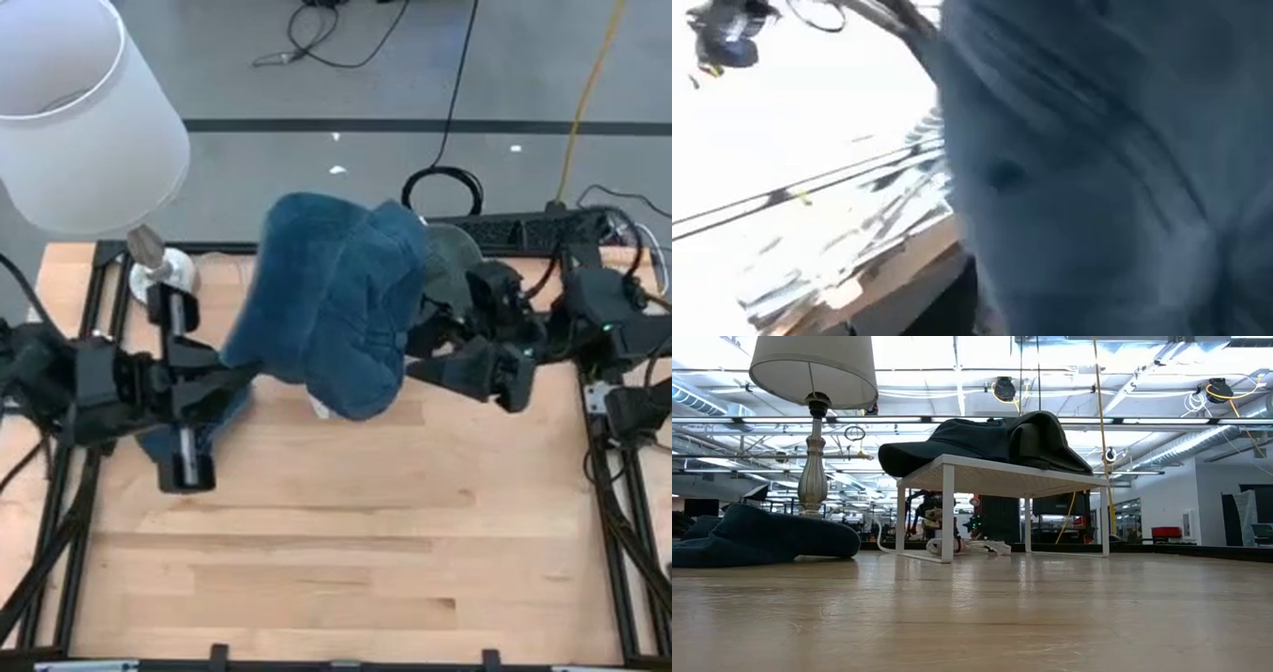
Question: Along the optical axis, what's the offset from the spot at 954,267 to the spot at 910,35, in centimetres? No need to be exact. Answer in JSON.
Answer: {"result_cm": 60}

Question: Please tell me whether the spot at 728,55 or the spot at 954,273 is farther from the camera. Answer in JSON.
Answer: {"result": "spot at 728,55"}

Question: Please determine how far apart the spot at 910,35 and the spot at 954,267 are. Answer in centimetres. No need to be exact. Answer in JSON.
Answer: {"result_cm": 63}

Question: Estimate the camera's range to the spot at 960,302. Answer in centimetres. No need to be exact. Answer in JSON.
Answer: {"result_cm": 9}

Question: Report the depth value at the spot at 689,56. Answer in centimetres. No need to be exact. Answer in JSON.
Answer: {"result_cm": 302}

